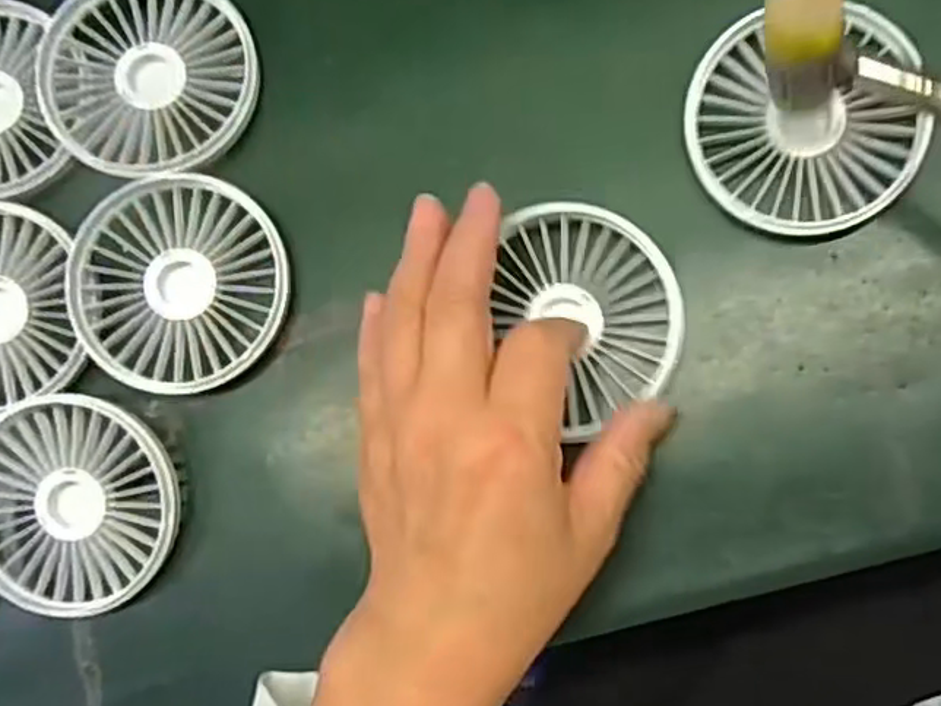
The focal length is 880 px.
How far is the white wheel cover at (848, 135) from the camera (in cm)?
32.6
